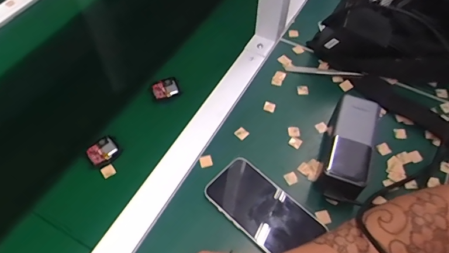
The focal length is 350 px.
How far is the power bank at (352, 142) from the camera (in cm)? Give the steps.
Endpoints: (357, 97), (338, 201)
True size ~ 13.6 cm
Apparent size = sqrt((357 - 338)**2 + (201 - 97)**2) = 106 px
Depth = focal length * true size / apparent size = 350 * 13.6 / 106 = 44.9 cm
